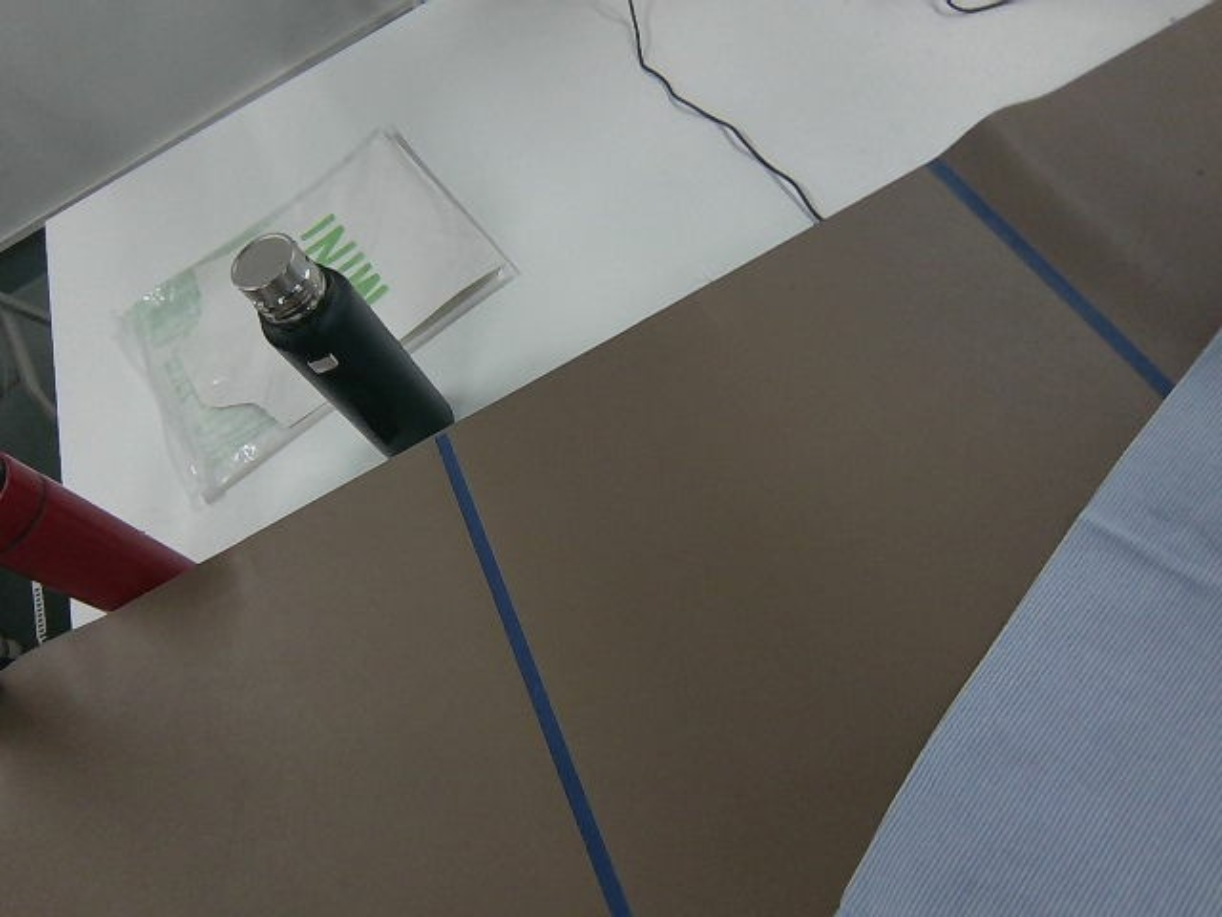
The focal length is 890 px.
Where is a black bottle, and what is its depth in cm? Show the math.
Position in the image: (319, 323)
Opposite edges: (306, 376), (371, 312)
Size in the image = sqrt((371 - 306)**2 + (376 - 312)**2) = 91 px
Actual size ~ 6.5 cm
Depth = focal length * actual size / size in the image = 890 * 6.5 / 91 = 63.6 cm
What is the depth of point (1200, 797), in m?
0.410
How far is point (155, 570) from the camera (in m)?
0.654
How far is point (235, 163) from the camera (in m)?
1.044
